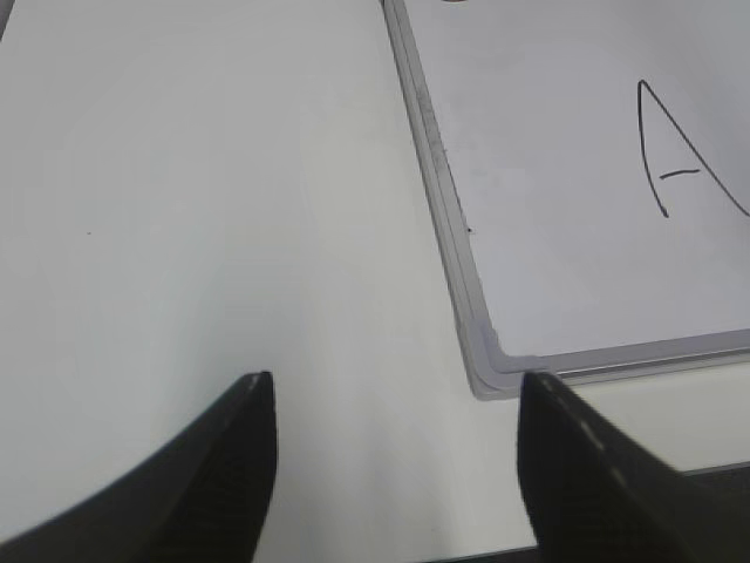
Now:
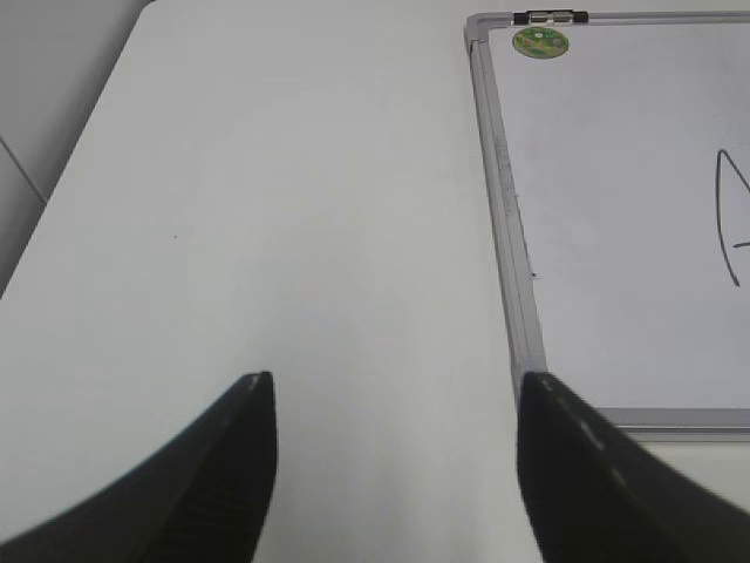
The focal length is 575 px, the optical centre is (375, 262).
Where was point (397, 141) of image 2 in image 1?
[317, 103]
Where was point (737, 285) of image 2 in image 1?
[666, 216]
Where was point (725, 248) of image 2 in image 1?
[652, 180]
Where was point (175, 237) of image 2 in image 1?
[86, 232]
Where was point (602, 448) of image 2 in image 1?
on the gripper
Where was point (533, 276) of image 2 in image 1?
[469, 231]
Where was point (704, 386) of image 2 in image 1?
[643, 321]
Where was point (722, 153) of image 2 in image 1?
[642, 83]
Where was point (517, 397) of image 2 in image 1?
[464, 356]
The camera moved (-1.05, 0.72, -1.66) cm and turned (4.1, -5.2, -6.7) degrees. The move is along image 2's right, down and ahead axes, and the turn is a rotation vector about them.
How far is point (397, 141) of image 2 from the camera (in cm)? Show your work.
Same point in image 1: (317, 103)
Lens distortion: small
With the camera's turn undone = (317, 103) rotated by (-4.1, 5.2, 6.7) degrees = (386, 144)
Parallax in x = 386 - 397 = -11 px
Pixels from centre = 386 - 375 = 11 px
Depth = (focal length × move right - pixels from centre × move ahead) / parallax = (575 × (-1.05) - 11 × (-1.66)) / (-11) = (-603.75 - (-18.26)) / (-11) = -585.49 / (-11) = 53.2 cm
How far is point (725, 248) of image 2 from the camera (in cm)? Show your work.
Same point in image 1: (652, 180)
Lens distortion: small
With the camera's turn undone = (652, 180) rotated by (-4.1, 5.2, 6.7) degrees = (723, 256)
Parallax in y = 256 - 248 = 8 px, too small to triangulate
Depth by eye ≈ 43.4 cm
